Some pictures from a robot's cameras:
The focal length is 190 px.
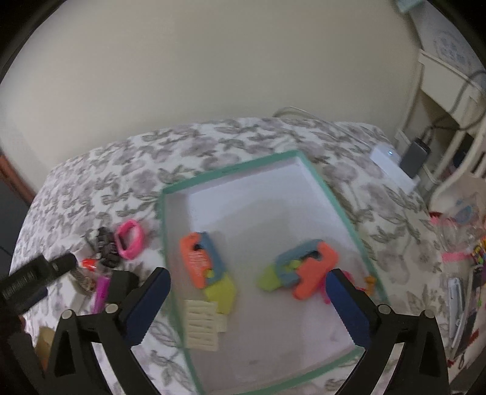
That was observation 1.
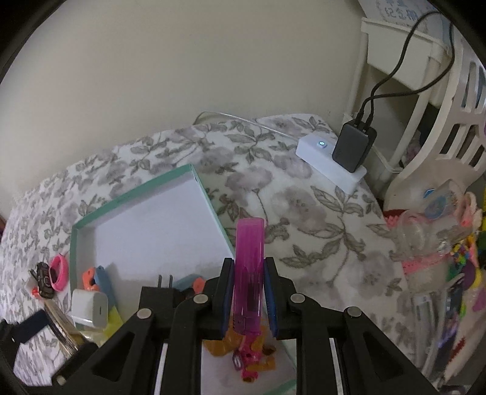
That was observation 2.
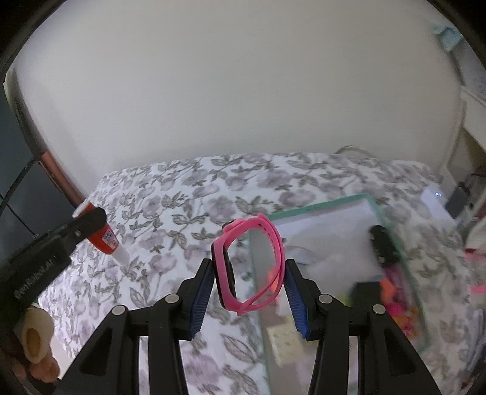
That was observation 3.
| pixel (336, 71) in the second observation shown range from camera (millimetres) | 300 |
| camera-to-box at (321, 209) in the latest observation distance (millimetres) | 309 |
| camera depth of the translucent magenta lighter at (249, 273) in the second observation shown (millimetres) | 113 |
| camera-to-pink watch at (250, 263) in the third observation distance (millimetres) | 293 |
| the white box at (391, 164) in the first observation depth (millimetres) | 265 |
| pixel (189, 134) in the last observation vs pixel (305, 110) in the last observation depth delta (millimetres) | 125 |
